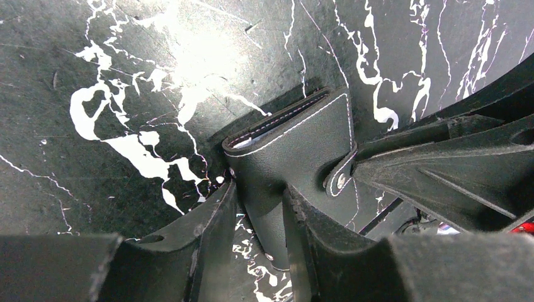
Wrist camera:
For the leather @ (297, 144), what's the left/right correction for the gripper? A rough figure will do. 20 mm right
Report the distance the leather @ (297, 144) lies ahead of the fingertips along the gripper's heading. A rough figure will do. 10 mm
